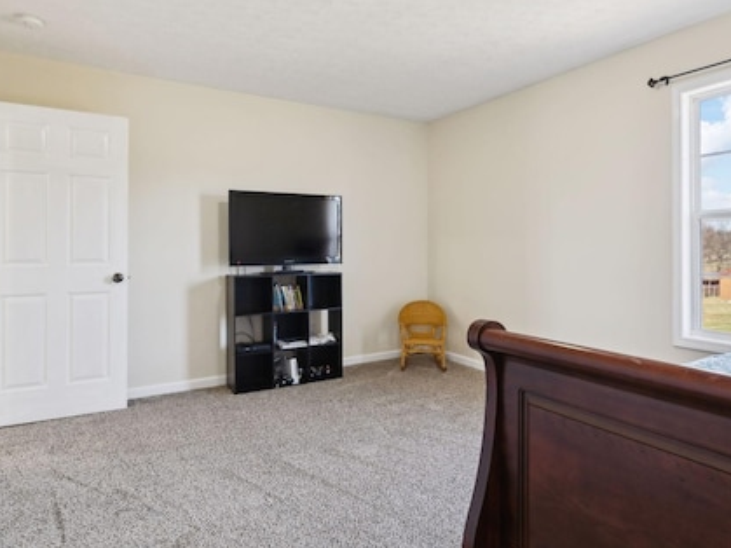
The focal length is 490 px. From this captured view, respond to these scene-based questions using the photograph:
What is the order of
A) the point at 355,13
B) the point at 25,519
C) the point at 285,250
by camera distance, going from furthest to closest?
the point at 285,250 → the point at 355,13 → the point at 25,519

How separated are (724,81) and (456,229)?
2546mm

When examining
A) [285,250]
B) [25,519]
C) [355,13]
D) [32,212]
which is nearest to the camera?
[25,519]

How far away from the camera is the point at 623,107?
3210 millimetres

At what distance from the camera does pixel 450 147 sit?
15.9ft

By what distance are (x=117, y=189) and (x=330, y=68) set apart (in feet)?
5.81

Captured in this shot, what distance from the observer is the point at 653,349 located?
3131 mm

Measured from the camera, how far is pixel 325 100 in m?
4.41

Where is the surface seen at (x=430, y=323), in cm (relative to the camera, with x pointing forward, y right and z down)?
(479, 64, 48)

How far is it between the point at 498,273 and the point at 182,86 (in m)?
3.08

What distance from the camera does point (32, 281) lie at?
11.3ft

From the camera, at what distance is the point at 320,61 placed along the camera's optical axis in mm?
3517

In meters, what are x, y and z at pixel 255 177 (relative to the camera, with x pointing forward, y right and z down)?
(4.36, -0.95, -0.86)

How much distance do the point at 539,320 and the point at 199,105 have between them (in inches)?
130

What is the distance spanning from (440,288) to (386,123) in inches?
70.6

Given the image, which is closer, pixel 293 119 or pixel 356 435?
pixel 356 435

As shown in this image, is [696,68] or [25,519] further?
[696,68]

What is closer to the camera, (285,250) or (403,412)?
(403,412)

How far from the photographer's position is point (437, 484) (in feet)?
8.03

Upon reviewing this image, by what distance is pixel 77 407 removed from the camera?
11.7 feet

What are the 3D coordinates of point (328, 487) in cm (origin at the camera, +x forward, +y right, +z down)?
(245, -17, 103)

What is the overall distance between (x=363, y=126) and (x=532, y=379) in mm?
4007

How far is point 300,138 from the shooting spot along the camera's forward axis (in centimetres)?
453
